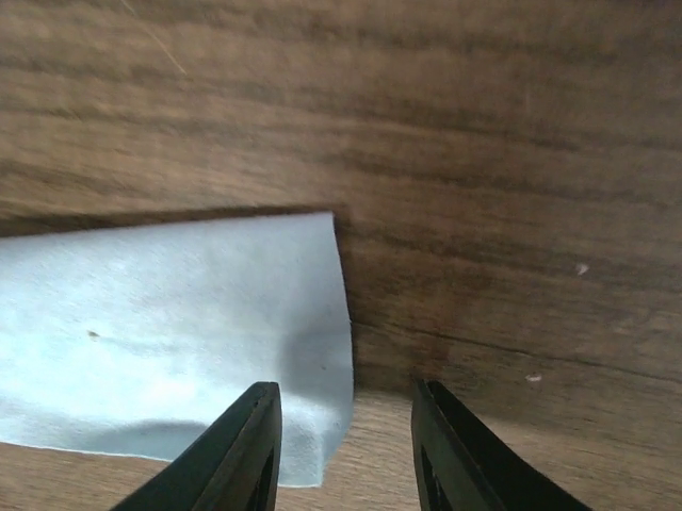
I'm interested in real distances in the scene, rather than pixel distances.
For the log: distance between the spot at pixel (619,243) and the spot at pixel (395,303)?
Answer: 4.7 cm.
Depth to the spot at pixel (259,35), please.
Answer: 8.0 cm.
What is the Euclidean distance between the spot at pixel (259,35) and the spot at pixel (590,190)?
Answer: 7.1 cm.
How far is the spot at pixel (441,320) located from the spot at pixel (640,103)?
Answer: 5.6 cm.
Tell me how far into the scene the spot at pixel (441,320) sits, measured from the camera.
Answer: 9.4 cm.
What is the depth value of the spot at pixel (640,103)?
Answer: 7.4 cm.
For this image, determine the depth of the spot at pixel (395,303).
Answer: 9.4 cm.
